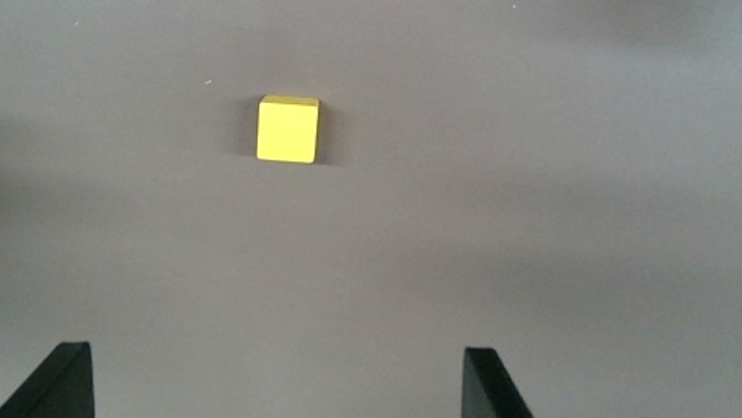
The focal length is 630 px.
- Before I do anything, I need to know how wide the yellow block near x=286, y=137 is. Use centimetres.
- 5.0 centimetres
- Need depth of the yellow block near x=286, y=137 from the camera. Use centimetres.
- 54.5 centimetres
